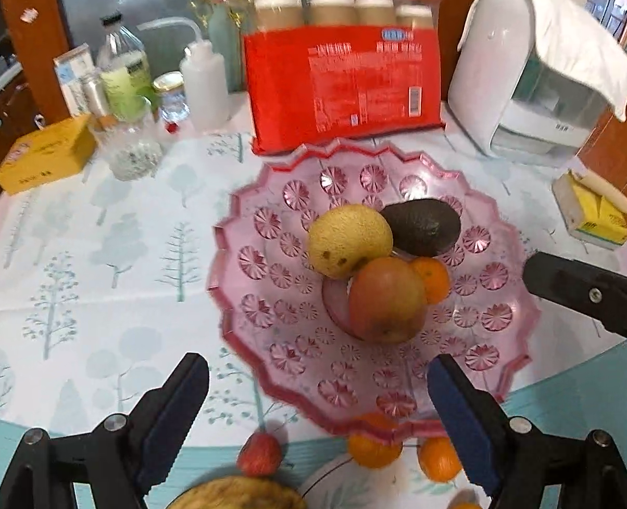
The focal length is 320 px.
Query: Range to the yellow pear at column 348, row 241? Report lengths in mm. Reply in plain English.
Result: The distance from the camera to the yellow pear at column 348, row 241 is 251 millimetres.
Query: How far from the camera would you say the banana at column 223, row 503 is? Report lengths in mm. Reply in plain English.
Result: The banana at column 223, row 503 sits 163 millimetres from the camera.
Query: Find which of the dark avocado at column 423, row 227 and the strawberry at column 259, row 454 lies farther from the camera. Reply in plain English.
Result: As for the dark avocado at column 423, row 227 and the strawberry at column 259, row 454, the farther away is the dark avocado.
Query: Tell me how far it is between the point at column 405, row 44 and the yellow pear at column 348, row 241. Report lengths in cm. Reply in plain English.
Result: Between the point at column 405, row 44 and the yellow pear at column 348, row 241, the distance is 29.1 centimetres.
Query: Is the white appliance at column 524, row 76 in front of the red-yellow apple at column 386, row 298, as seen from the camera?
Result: no
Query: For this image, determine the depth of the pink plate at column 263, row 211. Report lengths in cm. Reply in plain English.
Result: Looking through the camera, the pink plate at column 263, row 211 is about 27.8 centimetres away.
